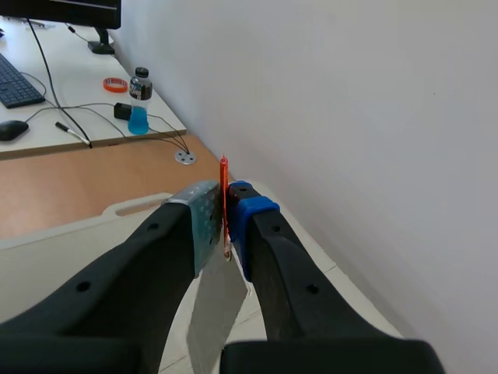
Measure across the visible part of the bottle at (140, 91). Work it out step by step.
Real span ~ 22.8 cm
Edge pixels: (139, 134), (141, 67)
Span in the image = sqrt((141 - 139)**2 + (134 - 67)**2) = 67 px
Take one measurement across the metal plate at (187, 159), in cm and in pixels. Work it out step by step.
Real span ~ 7.4 cm
Edge pixels: (174, 157), (196, 158)
Span in the image = sqrt((196 - 174)**2 + (158 - 157)**2) = 22 px
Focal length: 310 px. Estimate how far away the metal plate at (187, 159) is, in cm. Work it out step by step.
Depth = focal length * real span / span in the image = 310 * 7.4 / 22 = 104.3 cm
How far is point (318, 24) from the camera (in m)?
0.665
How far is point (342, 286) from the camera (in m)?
0.564
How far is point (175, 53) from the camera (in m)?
1.131
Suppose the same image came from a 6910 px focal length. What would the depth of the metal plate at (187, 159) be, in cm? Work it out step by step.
Depth = focal length * real span / span in the image = 6910 * 7.4 / 22 = 2324.3 cm
